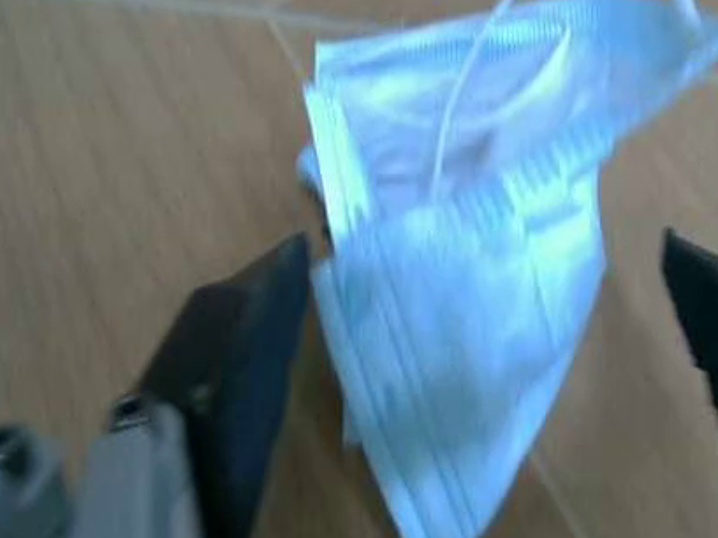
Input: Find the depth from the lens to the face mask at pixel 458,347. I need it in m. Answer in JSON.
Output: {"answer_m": 0.121}
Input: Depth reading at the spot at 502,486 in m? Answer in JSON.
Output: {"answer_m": 0.124}
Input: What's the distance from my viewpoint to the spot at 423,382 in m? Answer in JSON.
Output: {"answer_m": 0.120}
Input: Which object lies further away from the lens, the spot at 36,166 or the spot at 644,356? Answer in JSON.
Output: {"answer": "spot at 36,166"}
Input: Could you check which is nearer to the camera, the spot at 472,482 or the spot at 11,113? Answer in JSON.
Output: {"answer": "spot at 472,482"}
